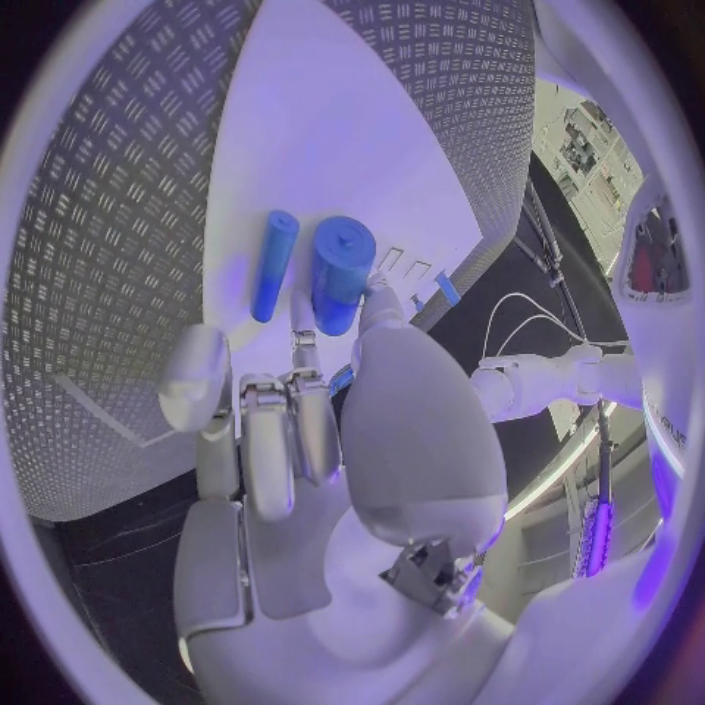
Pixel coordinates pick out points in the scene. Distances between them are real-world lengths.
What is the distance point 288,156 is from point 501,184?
0.895 feet

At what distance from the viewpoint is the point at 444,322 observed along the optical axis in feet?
2.541

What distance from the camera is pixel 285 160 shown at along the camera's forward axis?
6.5 centimetres

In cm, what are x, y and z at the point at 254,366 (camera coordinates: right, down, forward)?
(-8.4, 1.0, 17.2)

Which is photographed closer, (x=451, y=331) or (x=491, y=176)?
(x=491, y=176)

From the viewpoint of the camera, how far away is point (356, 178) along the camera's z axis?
3.52 inches

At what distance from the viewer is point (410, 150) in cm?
8.9

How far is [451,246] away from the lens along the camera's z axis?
227 millimetres

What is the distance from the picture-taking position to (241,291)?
0.103 metres

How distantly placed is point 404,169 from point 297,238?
0.245 feet

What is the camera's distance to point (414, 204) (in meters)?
0.129

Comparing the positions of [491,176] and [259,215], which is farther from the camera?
[491,176]

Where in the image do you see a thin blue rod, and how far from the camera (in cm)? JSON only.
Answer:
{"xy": [275, 263], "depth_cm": 8.5}

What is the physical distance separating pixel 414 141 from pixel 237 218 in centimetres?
10.2

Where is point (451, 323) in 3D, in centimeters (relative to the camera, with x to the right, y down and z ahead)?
(44.4, -9.6, 75.5)

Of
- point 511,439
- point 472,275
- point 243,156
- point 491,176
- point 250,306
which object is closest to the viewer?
point 243,156

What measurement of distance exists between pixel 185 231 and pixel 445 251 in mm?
268

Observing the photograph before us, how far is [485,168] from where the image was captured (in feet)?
0.451
